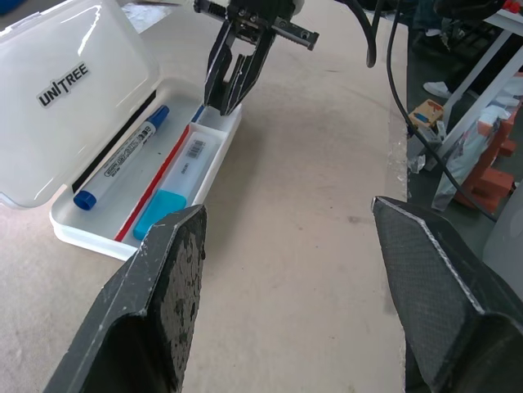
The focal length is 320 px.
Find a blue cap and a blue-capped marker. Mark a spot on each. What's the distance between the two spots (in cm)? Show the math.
Blue cap: at (84, 200), depth ≈ 20.9 cm
Blue-capped marker: at (102, 180), depth ≈ 22.4 cm
Offset in the image plane ≈ 1.4 cm
Depth offset = 22.4 − 20.9 = 1.5 cm
Distance = √(offset in the image plane² + depth offset²) = √(1.4² + 1.5²) = 2.1 cm
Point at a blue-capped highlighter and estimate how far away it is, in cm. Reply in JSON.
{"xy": [178, 188], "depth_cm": 23.9}
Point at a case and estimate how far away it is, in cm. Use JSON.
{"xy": [82, 79], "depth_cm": 23.6}
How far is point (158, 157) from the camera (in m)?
0.257
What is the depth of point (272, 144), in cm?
30.4
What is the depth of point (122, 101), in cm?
26.3
